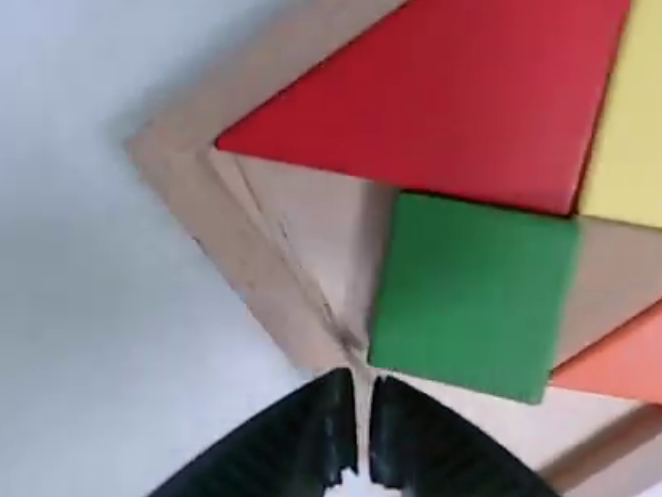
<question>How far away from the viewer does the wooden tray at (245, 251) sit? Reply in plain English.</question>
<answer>Relative to the camera, the wooden tray at (245, 251) sits at a depth of 0.151 metres.</answer>
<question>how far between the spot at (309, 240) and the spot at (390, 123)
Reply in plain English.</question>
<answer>The real-world distance between the spot at (309, 240) and the spot at (390, 123) is approximately 0.030 metres.</answer>
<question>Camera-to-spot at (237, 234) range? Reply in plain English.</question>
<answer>Seen from the camera, the spot at (237, 234) lies at a depth of 0.150 metres.</answer>
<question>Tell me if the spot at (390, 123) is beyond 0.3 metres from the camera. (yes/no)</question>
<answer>no</answer>
